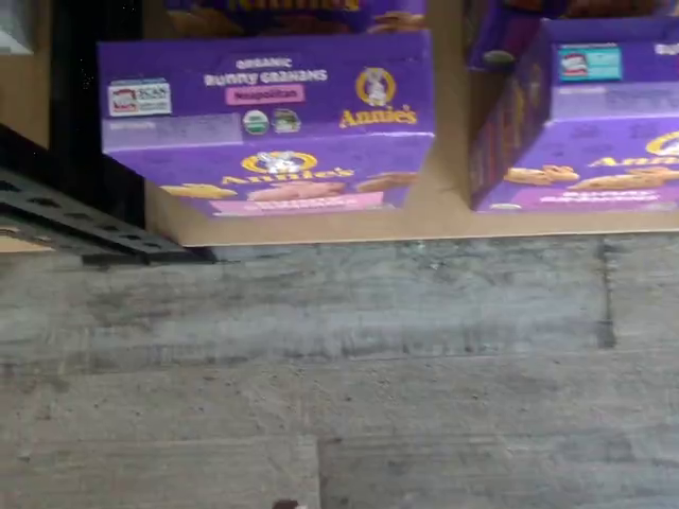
### What's the camera's distance to the point at <552, 208>?
A: 14.4cm B: 43.1cm C: 29.9cm D: 20.8cm
B: 43.1cm

### What's farther from the viewpoint: the point at <462, 452> or the point at <570, 157>?
A: the point at <570, 157> B: the point at <462, 452>
B: the point at <462, 452>

### Of the point at <6, 280> and the point at <324, 39>, is the latter farther from the camera?
A: Yes B: No
B: No

### Tell me which of the point at <218, 483> and the point at <201, 97> is more distant from the lens.
A: the point at <218, 483> B: the point at <201, 97>
A: the point at <218, 483>

